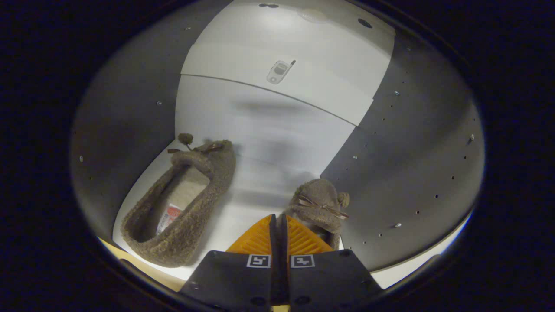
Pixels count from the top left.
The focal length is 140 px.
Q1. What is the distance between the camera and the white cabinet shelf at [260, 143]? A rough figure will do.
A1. approx. 10 in

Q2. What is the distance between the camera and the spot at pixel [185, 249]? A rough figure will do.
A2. approx. 3 in

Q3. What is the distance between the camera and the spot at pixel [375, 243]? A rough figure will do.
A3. approx. 5 in

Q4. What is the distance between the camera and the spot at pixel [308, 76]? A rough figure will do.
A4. approx. 7 in

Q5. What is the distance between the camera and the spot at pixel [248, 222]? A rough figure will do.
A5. approx. 7 in

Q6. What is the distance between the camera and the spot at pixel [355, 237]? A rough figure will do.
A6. approx. 6 in

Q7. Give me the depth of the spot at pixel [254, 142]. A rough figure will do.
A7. approx. 10 in

